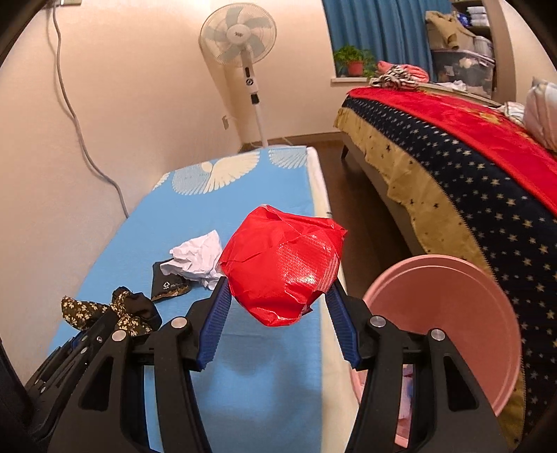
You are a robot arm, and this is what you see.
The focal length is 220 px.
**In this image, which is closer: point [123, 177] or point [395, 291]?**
point [395, 291]

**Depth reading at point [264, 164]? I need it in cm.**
51.8 centimeters

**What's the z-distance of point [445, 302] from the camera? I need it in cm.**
24.3 centimeters

